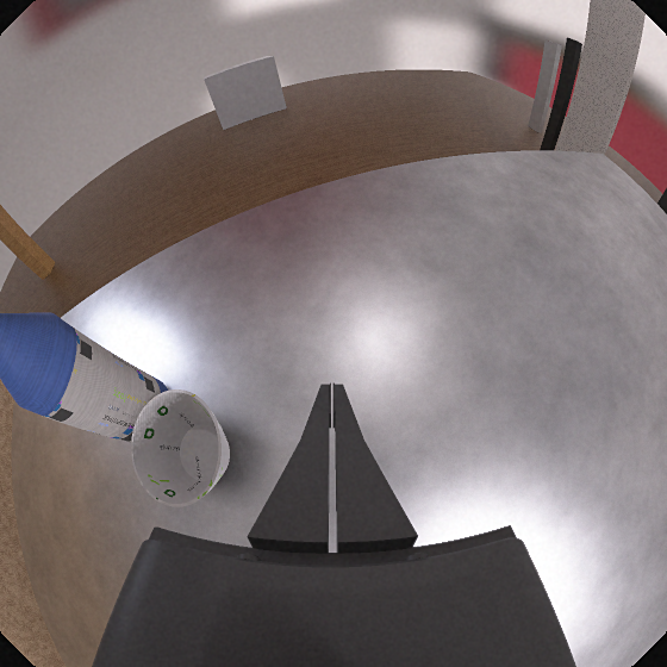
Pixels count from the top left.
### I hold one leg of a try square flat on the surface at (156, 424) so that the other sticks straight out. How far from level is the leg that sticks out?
21°

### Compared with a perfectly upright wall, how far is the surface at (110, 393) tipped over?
0°

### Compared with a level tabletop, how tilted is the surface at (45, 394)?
90°

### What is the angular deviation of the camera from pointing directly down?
28°

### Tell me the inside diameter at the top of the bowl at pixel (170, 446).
8 centimeters

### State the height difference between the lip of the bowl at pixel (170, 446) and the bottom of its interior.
4 centimeters

